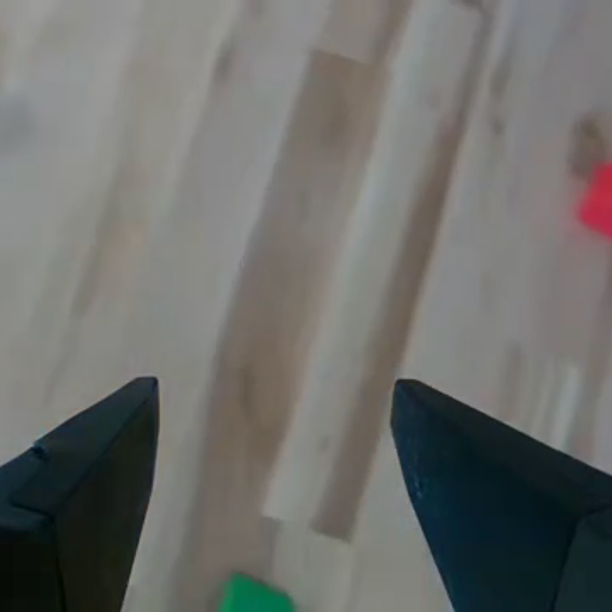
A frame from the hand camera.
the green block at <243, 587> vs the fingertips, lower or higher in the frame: lower
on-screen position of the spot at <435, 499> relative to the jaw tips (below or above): below
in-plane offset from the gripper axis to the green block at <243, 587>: left: 0.6 cm, then down: 14.7 cm
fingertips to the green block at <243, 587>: 17.5 cm
